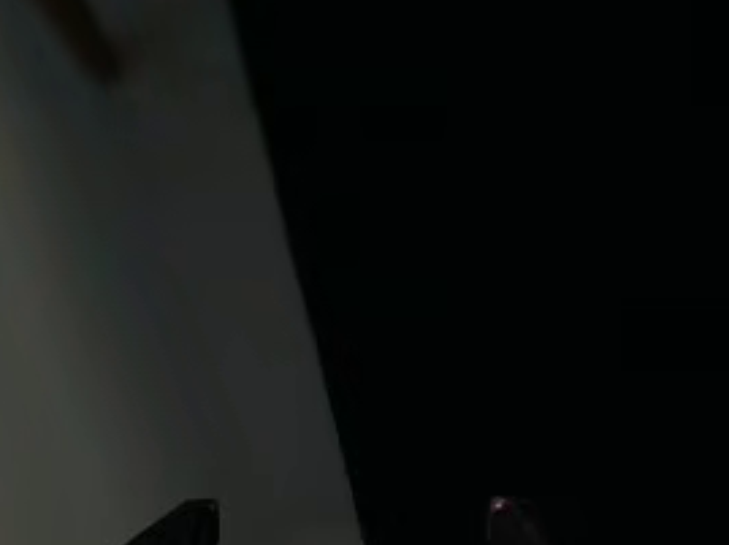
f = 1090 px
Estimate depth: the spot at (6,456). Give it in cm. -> approximately 78.2 cm
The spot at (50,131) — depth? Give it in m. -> approximately 0.833 m
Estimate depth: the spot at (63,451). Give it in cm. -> approximately 77.4 cm
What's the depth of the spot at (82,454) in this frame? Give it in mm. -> approximately 770 mm
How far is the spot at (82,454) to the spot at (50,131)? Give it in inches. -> approximately 9.8 in
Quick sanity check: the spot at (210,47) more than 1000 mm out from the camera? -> no
